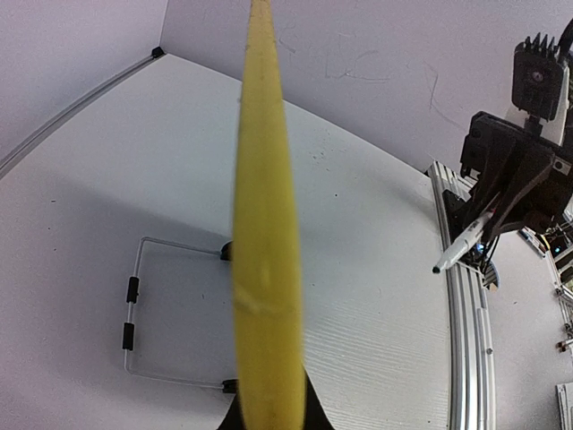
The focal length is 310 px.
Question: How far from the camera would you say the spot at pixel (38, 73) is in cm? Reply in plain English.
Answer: Its depth is about 33.7 cm.

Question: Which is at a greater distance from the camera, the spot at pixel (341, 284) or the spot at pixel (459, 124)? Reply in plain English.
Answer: The spot at pixel (459, 124), it's more distant.

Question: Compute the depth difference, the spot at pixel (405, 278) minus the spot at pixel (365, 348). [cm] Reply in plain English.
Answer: 9.9 cm.

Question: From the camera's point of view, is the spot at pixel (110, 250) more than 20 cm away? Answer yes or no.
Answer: yes

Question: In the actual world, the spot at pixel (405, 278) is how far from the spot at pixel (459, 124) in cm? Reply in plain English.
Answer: About 41.4 cm apart.

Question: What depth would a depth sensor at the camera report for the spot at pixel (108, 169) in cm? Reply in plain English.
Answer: Roughly 37.8 cm from the viewpoint.

